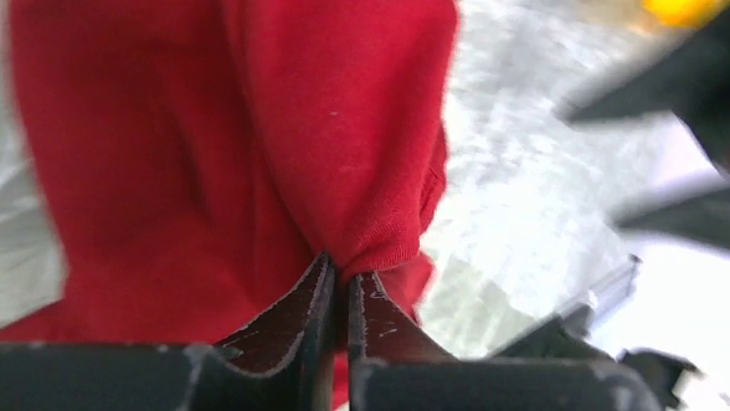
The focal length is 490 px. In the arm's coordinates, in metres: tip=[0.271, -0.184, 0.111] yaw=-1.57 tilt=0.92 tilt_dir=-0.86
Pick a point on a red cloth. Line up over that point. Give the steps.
Red cloth: pixel (231, 67)
Going straight down, the gripper lands at: (215, 200)
Offset right in the image ≈ 0.015 m
Offset up in the image ≈ 0.053 m
Image right, in the arm's axes = (cos(yaw), sin(yaw)) = (cos(-1.57), sin(-1.57)) = (0.001, -1.000)
Image up, in the arm's axes = (-sin(yaw), cos(yaw)) = (1.000, 0.001)
Move = offset right · image right + offset up · image up = 0.015 · (0.001, -1.000) + 0.053 · (1.000, 0.001) = (0.053, -0.015) m
Target = tip + move = (0.271, -0.184) + (0.053, -0.015) = (0.324, -0.199) m
Length of the move = √(0.053² + (-0.015)²) = 0.055 m
Lined up before moving (within 0.02 m)? 0.055 ≥ 0.02, so no
